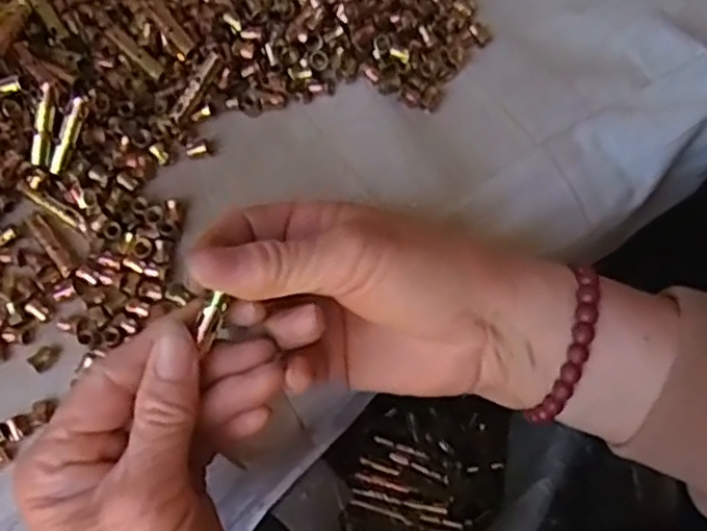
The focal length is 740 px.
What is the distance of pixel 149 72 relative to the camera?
35.6cm

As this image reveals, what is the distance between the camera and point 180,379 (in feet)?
0.831

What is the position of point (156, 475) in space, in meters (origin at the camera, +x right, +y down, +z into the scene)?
(-0.064, 0.068, 0.238)

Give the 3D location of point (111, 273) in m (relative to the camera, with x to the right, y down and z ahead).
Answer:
(-0.114, 0.004, 0.345)

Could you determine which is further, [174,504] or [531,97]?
[531,97]

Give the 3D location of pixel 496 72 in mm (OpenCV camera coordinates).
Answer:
(73, -98, 379)

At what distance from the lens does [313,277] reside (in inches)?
10.32

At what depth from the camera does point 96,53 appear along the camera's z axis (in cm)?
36.4

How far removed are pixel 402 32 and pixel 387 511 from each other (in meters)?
0.314

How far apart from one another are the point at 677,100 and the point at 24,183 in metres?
0.323

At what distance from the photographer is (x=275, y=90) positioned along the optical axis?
0.368m

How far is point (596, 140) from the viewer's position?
0.369 m

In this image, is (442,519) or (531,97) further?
(442,519)

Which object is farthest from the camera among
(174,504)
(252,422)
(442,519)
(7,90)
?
(442,519)

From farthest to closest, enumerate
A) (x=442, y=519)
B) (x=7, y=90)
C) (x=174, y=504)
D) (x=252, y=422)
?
(x=442, y=519) > (x=7, y=90) > (x=252, y=422) > (x=174, y=504)

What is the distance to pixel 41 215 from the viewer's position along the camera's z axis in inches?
13.94

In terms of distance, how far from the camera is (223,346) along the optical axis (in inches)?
10.54

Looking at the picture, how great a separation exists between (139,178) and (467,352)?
0.598 ft

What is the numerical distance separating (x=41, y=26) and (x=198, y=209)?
4.89 inches

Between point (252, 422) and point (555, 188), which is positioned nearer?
point (252, 422)

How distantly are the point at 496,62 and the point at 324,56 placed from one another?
0.088 metres

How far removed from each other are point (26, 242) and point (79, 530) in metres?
0.164

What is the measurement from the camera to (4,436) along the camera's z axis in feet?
1.069
